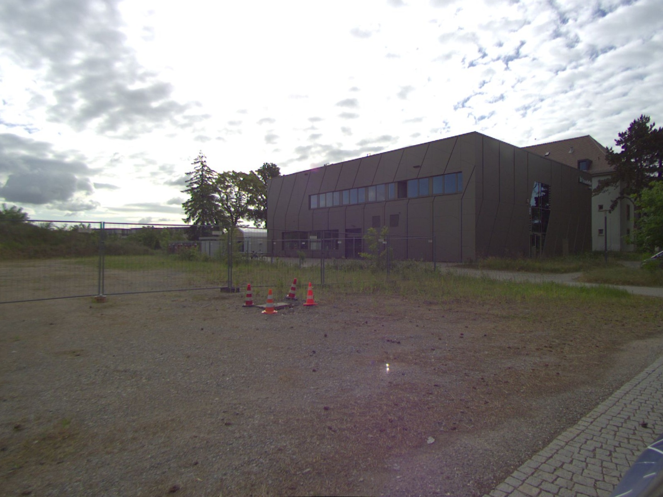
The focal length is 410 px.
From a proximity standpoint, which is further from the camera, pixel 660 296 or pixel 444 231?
pixel 444 231

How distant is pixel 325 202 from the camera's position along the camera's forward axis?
4549 centimetres

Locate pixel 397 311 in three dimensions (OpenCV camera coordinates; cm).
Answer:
(148, 136, 927)

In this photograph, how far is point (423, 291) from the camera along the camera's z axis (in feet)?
44.9

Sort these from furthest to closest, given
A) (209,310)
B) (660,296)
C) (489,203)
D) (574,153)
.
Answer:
(574,153) > (489,203) > (660,296) > (209,310)

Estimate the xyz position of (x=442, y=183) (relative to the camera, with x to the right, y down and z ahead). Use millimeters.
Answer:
(9696, -5464, 35931)

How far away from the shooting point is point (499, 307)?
33.6 feet

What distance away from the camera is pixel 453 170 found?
109ft

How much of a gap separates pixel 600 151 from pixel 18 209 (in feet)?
294

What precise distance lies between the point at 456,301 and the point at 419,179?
86.9 feet

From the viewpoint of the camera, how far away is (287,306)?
9410mm

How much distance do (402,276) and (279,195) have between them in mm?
35810

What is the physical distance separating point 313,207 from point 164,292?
35.2 meters

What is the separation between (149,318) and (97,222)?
3.96m

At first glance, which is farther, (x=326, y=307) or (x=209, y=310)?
(x=326, y=307)

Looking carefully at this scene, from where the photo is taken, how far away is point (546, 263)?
81.0ft

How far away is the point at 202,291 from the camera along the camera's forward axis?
40.8 ft

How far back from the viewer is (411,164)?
36364 millimetres

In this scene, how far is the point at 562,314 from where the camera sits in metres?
9.40

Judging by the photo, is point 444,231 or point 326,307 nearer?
point 326,307

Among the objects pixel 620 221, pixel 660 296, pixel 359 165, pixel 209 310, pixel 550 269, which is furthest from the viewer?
pixel 620 221

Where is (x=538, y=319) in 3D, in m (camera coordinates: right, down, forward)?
(4.35, 1.44, 8.69)

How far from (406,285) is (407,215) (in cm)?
2267
